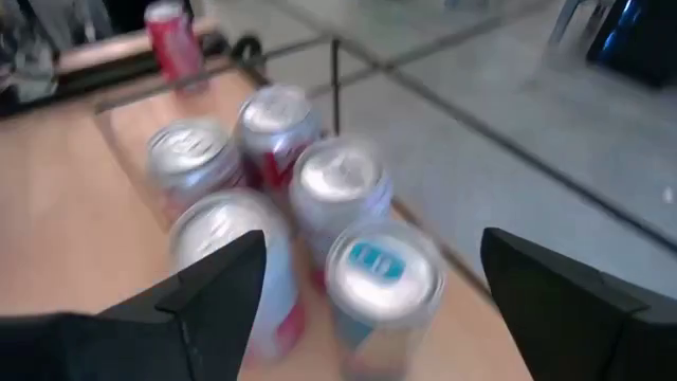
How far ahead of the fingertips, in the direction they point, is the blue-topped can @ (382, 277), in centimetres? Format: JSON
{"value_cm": 2.8}

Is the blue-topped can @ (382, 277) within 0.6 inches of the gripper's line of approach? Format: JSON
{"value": false}

